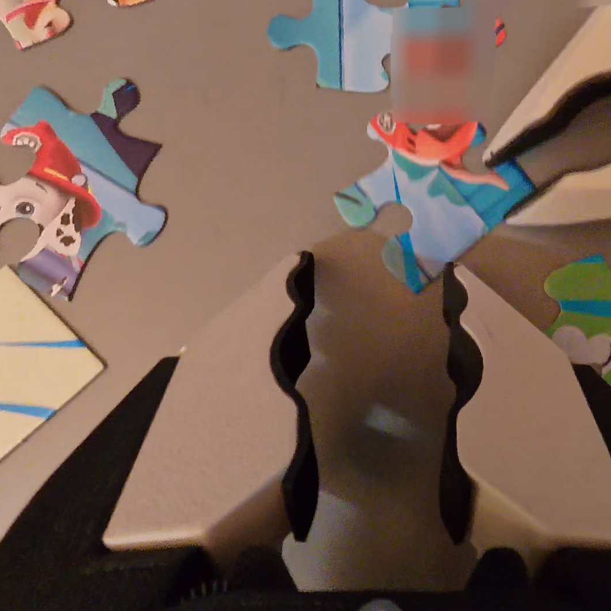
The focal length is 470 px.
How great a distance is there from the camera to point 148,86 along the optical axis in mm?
171

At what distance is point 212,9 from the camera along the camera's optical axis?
174 millimetres

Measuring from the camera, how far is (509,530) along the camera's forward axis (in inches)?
2.45

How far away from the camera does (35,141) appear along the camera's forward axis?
169mm

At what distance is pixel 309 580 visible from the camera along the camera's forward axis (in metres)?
0.143

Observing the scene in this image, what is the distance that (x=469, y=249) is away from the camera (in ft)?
0.508

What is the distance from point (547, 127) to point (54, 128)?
15.8 centimetres

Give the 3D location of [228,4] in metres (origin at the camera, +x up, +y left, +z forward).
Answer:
(0.106, 0.024, 0.174)

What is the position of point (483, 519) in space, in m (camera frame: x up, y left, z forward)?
(-0.033, -0.028, 0.067)

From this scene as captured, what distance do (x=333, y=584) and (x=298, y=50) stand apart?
7.00 inches

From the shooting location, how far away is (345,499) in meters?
0.145

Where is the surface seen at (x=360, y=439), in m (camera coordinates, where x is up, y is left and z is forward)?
(-0.043, -0.020, 0.148)

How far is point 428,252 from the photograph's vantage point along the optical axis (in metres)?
0.156

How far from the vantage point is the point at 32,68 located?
0.174 meters

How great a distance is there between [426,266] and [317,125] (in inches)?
2.44
